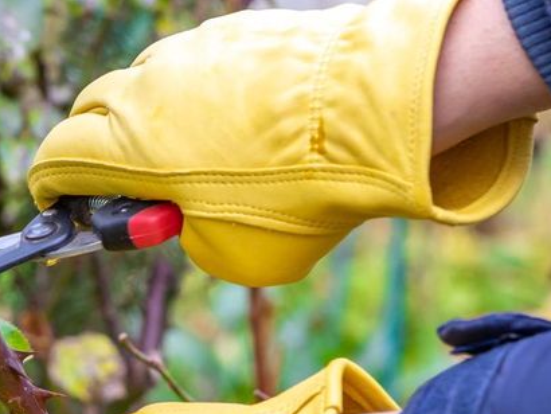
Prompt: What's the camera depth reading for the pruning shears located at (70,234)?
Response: ~36.0 inches.

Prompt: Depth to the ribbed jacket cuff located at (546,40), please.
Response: ~33.0 inches.

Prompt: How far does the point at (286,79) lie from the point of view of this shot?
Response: ~34.0 inches.

